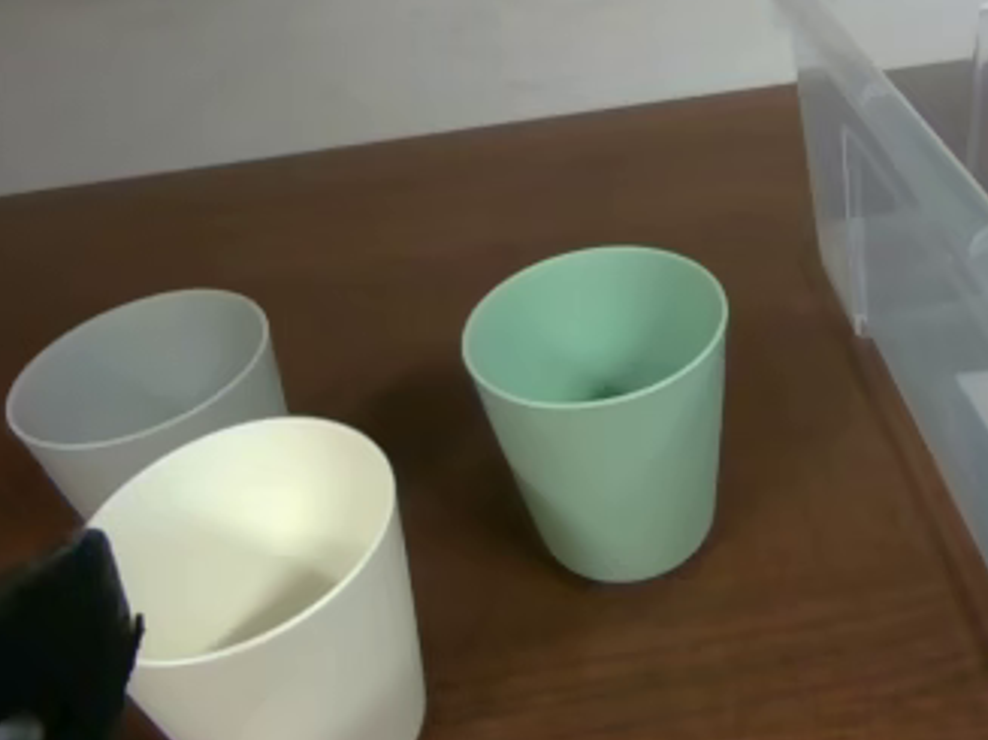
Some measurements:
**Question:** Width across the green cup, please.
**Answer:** About 6.5 cm.

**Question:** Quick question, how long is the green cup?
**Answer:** About 10.1 cm.

